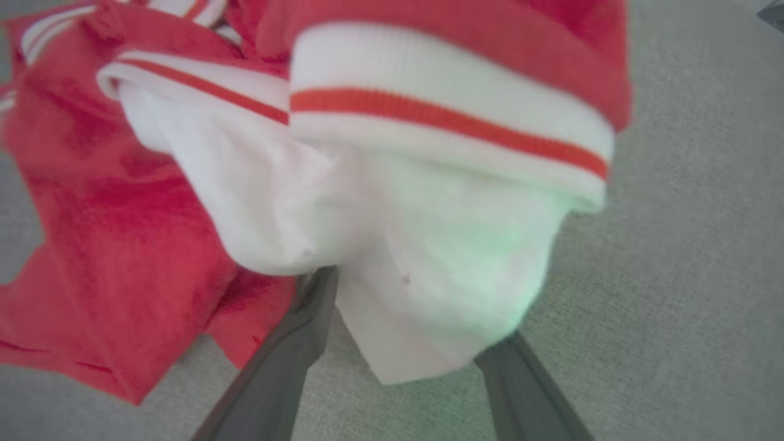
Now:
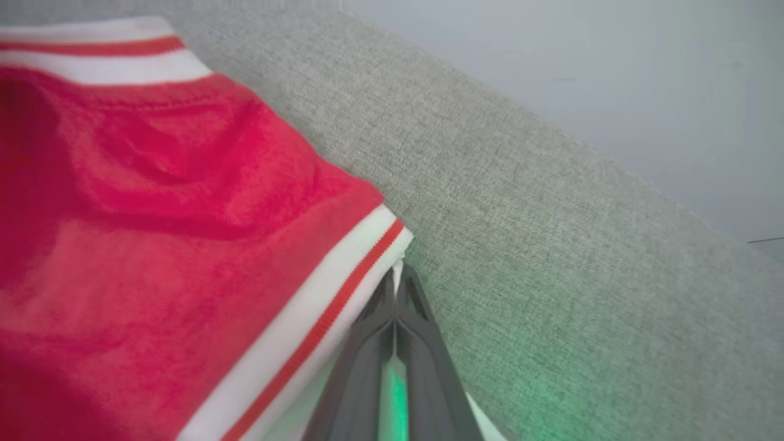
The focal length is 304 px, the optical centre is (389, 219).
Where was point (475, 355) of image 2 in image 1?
out of view
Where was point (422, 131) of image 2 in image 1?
out of view
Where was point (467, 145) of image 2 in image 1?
out of view
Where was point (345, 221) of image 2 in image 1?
out of view
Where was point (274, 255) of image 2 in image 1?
out of view
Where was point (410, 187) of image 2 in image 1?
out of view
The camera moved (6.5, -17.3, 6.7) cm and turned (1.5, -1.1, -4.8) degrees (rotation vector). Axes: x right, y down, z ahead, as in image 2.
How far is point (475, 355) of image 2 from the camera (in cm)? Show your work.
In image 1: out of view, so can't triangulate
Estimated depth ≈ 9.3 cm
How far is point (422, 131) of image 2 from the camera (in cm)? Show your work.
In image 1: out of view, so can't triangulate
Estimated depth ≈ 12.2 cm
